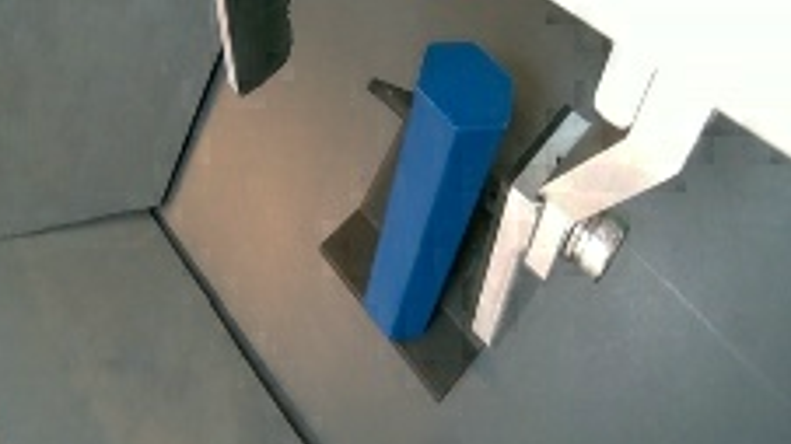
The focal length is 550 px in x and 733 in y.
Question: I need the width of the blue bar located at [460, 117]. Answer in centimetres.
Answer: 4.1 centimetres

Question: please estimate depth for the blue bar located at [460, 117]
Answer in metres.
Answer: 0.250 metres

